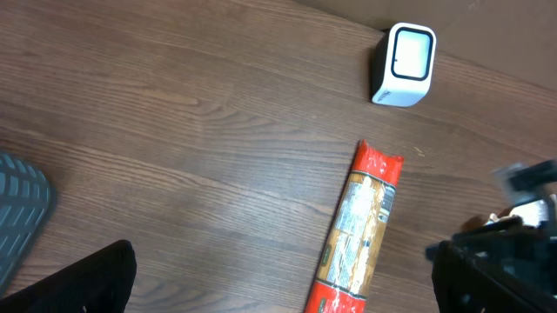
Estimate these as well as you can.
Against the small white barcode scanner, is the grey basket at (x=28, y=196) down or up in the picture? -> down
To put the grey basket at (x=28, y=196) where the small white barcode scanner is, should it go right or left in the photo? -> right
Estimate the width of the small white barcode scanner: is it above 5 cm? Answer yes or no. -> yes
